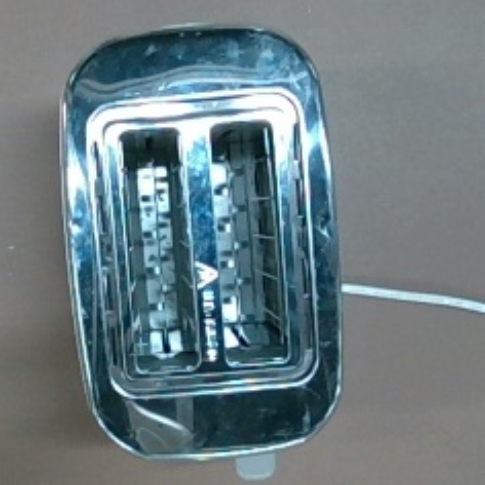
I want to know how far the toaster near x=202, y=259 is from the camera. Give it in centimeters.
about 45.7 cm
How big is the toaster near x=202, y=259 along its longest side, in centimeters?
about 24.6 cm
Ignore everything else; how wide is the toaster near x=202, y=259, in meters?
about 0.153 m
